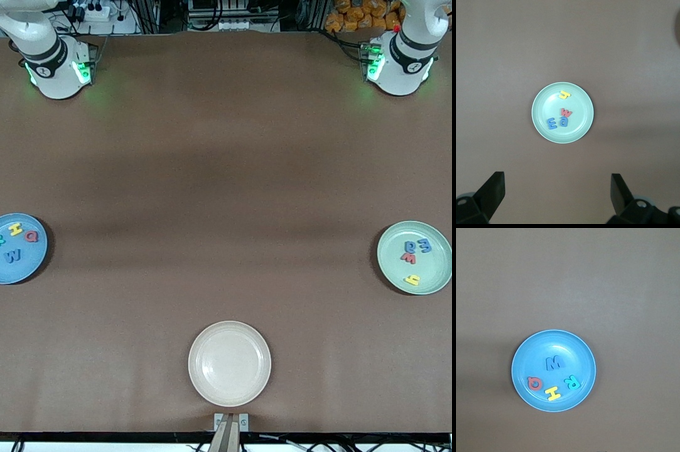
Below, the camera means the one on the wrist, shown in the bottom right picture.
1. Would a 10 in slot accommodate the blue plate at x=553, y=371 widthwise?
yes
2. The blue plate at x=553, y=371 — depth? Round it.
It's about 57 cm away.
